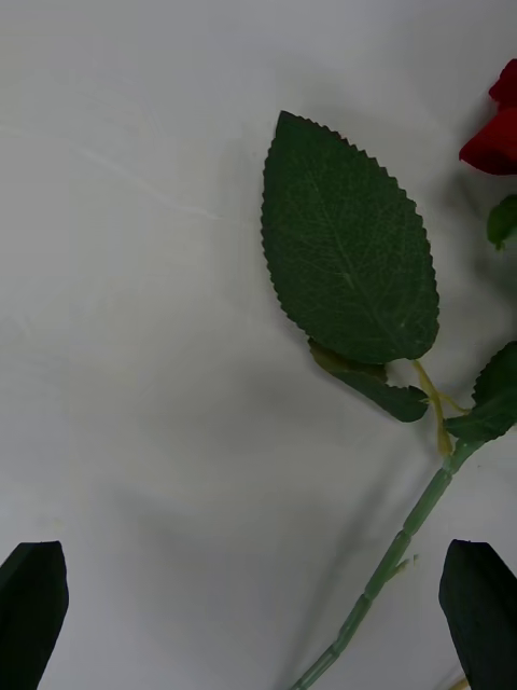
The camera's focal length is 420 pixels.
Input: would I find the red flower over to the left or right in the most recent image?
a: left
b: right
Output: b
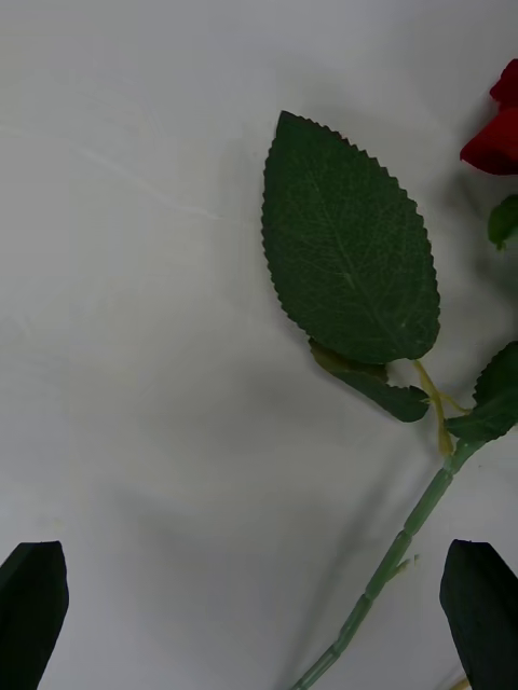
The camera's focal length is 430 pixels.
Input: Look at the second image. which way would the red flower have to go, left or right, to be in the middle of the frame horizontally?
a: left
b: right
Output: a
